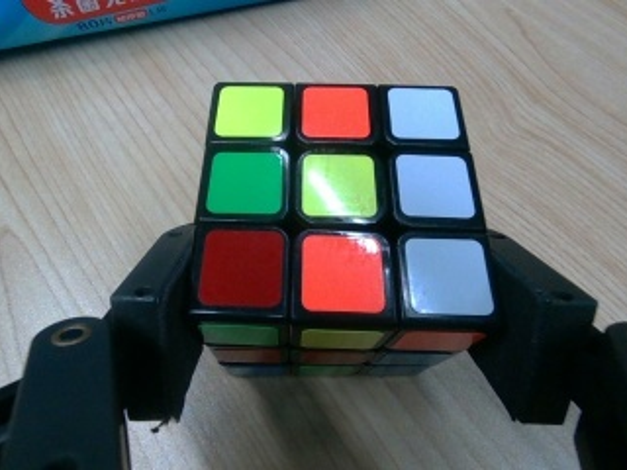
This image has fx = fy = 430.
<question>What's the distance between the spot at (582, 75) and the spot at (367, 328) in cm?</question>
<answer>Roughly 17.3 cm.</answer>
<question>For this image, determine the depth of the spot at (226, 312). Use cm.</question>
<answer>Roughly 6.4 cm.</answer>
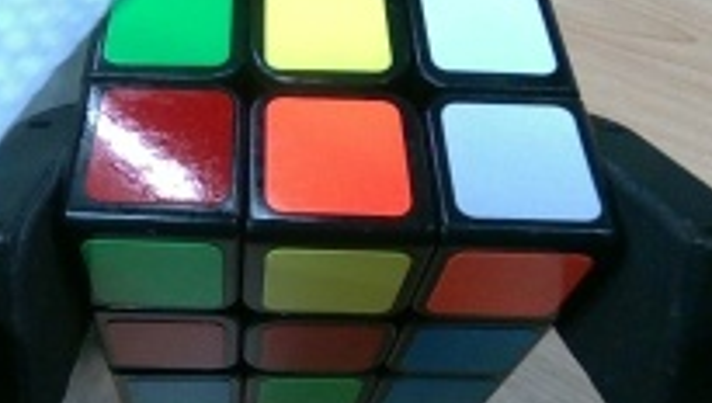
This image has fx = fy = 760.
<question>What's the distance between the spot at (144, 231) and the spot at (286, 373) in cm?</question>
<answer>Roughly 3.5 cm.</answer>
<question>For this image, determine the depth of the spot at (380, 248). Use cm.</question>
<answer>Roughly 6.9 cm.</answer>
